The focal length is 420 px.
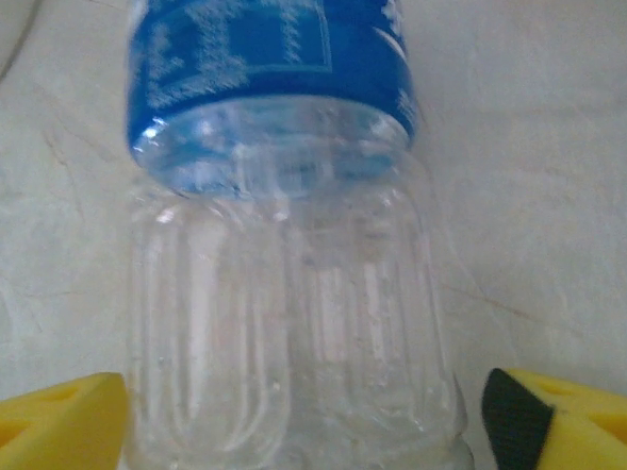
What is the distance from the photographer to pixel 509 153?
0.112m

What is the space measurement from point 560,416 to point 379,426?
0.175ft

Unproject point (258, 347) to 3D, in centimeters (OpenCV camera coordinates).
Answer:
(-1.7, 3.5, 12.8)

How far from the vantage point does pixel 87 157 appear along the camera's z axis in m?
0.166

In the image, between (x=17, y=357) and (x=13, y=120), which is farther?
(x=13, y=120)

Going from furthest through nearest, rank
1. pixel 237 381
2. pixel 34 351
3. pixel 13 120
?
pixel 13 120, pixel 34 351, pixel 237 381

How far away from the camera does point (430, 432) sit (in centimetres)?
10.8

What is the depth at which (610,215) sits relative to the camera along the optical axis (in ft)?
0.336

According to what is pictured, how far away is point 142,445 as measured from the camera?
13.6 centimetres

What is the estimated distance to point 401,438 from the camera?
0.110m

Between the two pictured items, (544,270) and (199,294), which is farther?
(199,294)

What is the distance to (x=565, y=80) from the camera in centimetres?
11.0

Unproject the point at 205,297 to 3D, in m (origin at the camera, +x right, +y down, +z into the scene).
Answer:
(-0.036, 0.021, 0.137)

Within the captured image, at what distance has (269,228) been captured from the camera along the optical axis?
0.433 ft

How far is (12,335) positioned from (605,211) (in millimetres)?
208

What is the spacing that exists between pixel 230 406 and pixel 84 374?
0.061 m

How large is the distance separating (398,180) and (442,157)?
0.044 ft

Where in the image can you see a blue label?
(267, 43)
